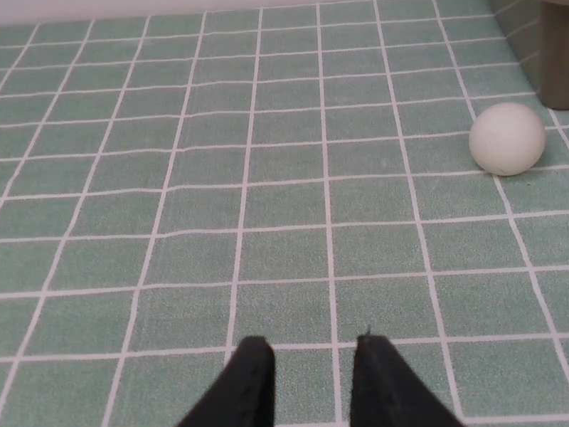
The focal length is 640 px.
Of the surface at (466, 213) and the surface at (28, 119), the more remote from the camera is the surface at (28, 119).
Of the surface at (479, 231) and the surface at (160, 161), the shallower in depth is the surface at (479, 231).
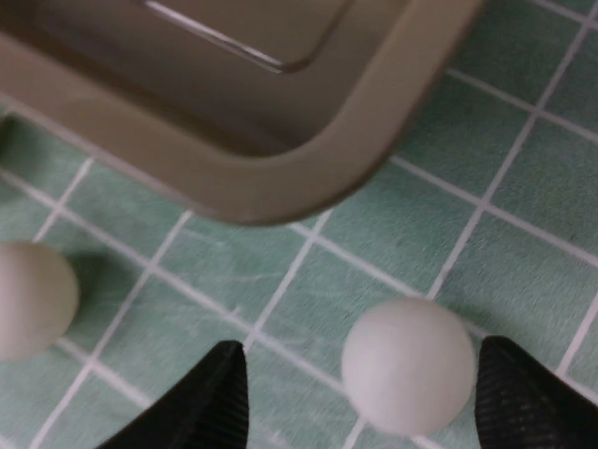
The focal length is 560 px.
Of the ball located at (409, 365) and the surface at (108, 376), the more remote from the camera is the surface at (108, 376).
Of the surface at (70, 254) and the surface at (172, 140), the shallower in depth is the surface at (172, 140).
